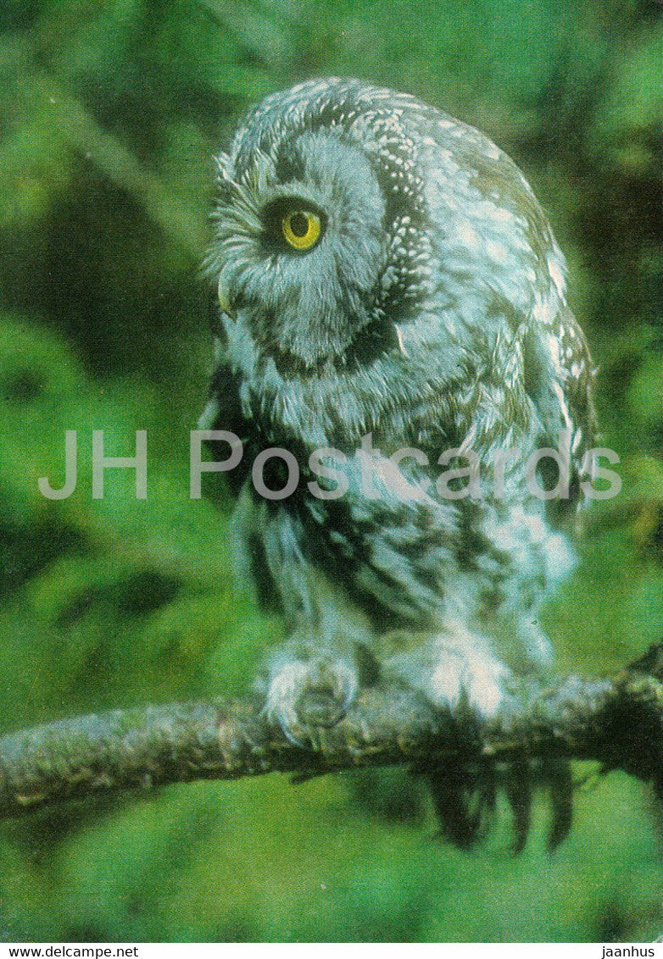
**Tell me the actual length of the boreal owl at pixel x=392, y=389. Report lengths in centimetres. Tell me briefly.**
The physical length of the boreal owl at pixel x=392, y=389 comes to roughly 22.5 centimetres.

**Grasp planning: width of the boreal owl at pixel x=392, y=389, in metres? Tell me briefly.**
The real width of the boreal owl at pixel x=392, y=389 is roughly 0.119 metres.

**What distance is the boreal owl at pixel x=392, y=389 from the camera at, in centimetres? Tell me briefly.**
The boreal owl at pixel x=392, y=389 has a depth from the camera of 30.5 centimetres.

